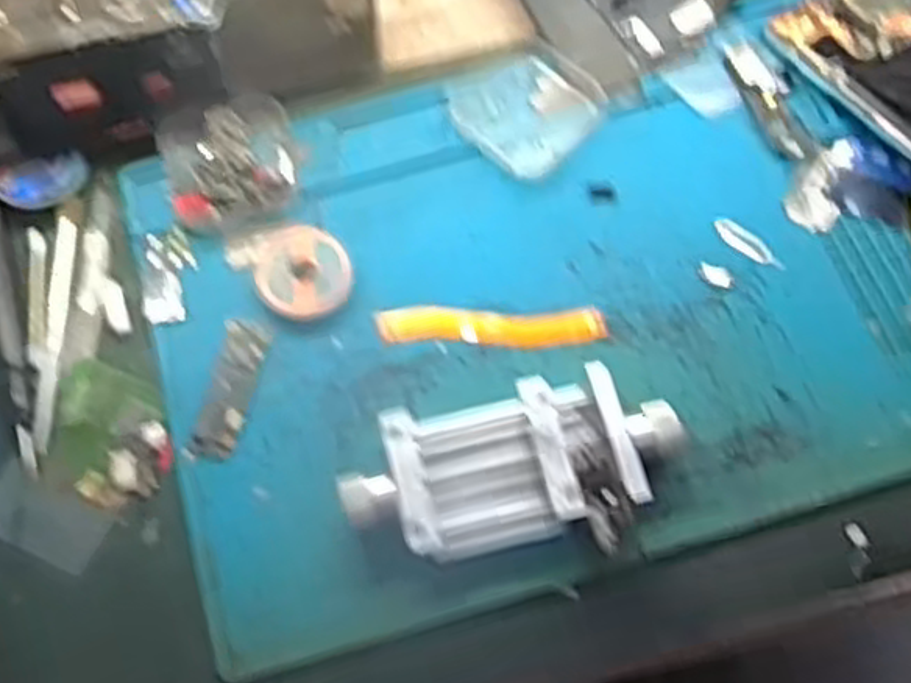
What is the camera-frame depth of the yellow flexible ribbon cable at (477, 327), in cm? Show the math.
Edges: (376, 327), (608, 328)
Physical span parallel to the image plane ≈ 10.6 cm
Apparent span = sqrt((608 - 376)^2 + (328 - 327)^2) = 232 px
Focal length ≈ 1070 px
Depth = focal length * physical span / apparent span = 1070 * 10.6 / 232 = 48.9 cm
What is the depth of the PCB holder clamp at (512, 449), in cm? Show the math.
Edges: (346, 518), (687, 434)
Physical span parallel to the image plane ≈ 14.5 cm
Apparent span = sqrt((687 - 346)^2 + (518 - 434)^2) = 351 px
Depth = focal length * physical span / apparent span = 1070 * 14.5 / 351 = 44.2 cm
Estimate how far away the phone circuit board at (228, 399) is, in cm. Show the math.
Edges: (254, 322), (206, 460)
Physical span parallel to the image plane ≈ 6.5 cm
Apparent span = sqrt((254 - 206)^2 + (460 - 322)^2) = 146 px
Depth = focal length * physical span / apparent span = 1070 * 6.5 / 146 = 47.6 cm
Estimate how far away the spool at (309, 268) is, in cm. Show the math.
Edges: (250, 274), (354, 274)
Physical span parallel to the image plane ≈ 4.8 cm
Apparent span = 354 - 250 = 104 px
Depth = focal length * physical span / apparent span = 1070 * 4.8 / 104 = 49.4 cm
